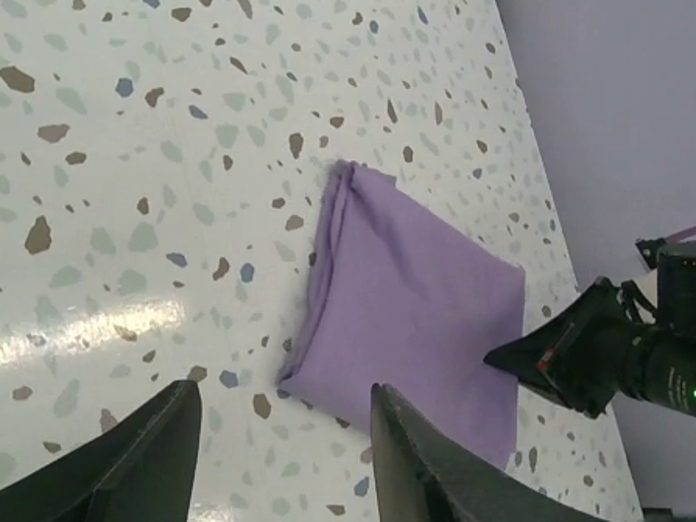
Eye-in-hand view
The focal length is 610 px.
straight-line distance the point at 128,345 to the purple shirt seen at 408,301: 10.4 inches.
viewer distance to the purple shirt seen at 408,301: 21.9 inches.
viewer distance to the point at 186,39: 18.4 inches.
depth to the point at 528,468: 24.4 inches.
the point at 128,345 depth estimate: 15.0 inches.
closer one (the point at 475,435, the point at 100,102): The point at 100,102.
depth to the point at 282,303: 18.4 inches.
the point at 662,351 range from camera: 17.2 inches.
